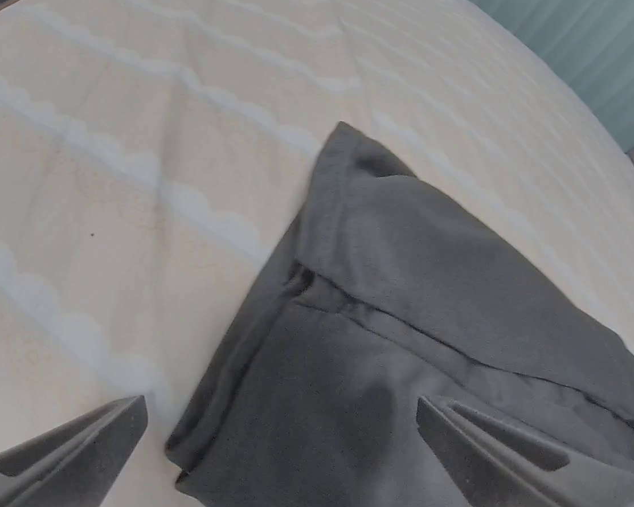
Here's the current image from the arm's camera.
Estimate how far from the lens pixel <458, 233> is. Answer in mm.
About 161 mm
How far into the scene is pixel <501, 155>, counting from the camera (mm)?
About 274 mm
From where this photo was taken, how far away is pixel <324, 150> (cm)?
About 16.8 cm
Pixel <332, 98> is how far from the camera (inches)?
About 8.2 in
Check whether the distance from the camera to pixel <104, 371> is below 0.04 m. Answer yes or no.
No
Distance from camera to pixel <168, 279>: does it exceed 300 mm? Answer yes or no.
No
